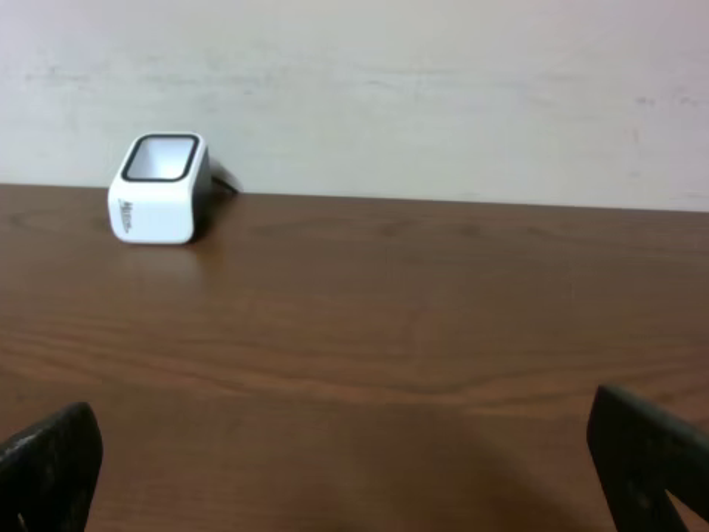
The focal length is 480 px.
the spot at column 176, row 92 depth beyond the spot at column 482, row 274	9.8 centimetres
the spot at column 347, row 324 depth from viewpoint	39.2 centimetres
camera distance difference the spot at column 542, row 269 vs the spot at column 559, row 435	16.8 centimetres
